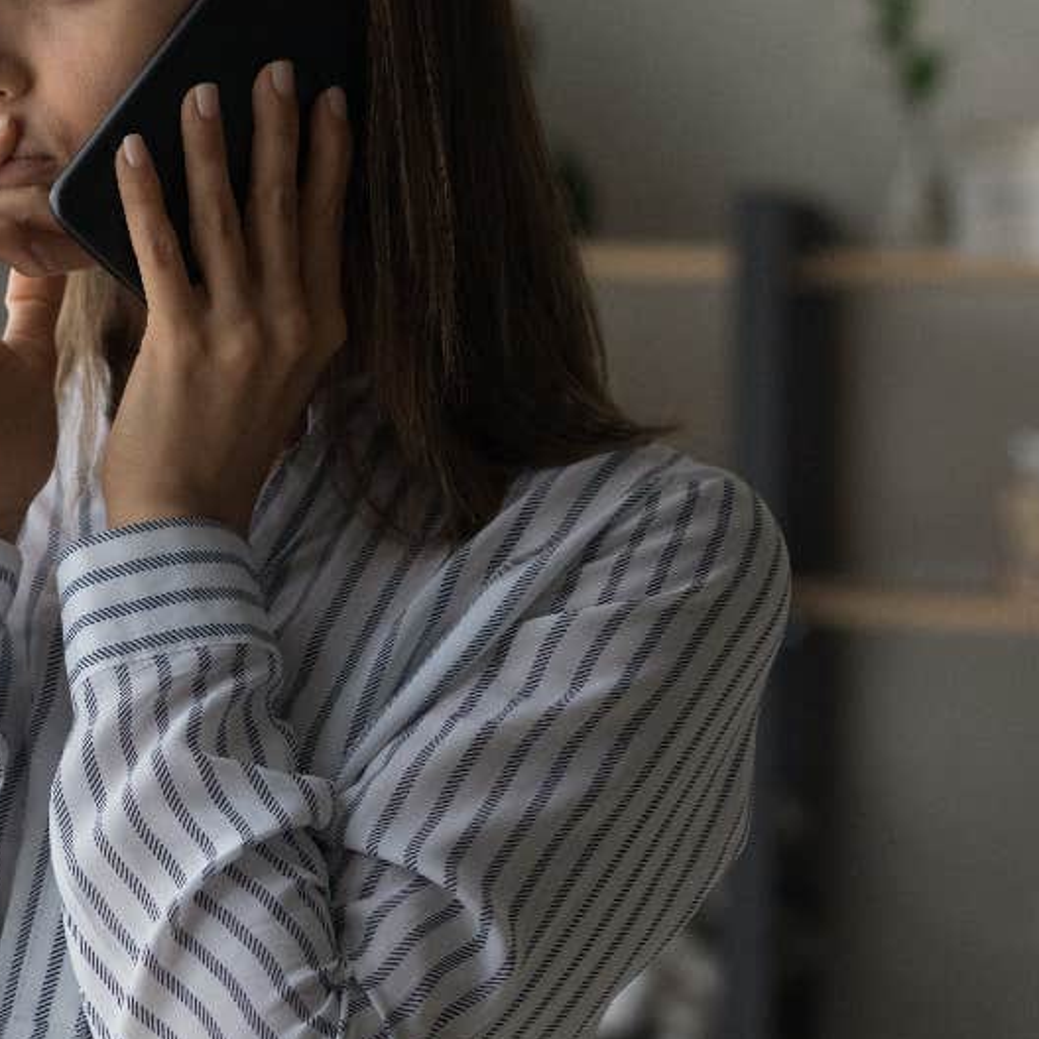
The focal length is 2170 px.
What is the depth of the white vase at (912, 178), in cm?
283.6
